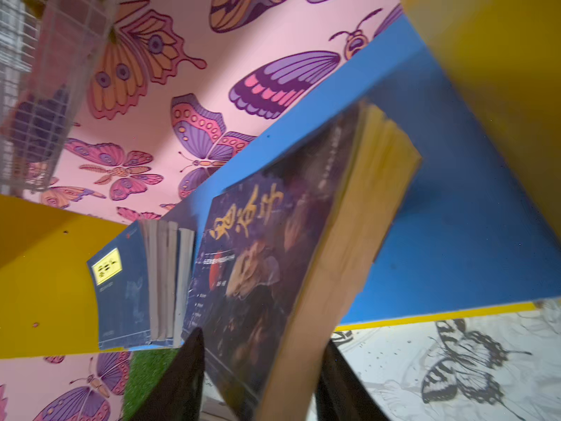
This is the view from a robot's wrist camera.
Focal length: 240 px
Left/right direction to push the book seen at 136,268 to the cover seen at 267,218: right.
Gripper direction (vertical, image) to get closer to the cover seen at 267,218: up.
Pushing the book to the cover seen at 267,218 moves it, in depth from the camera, closer
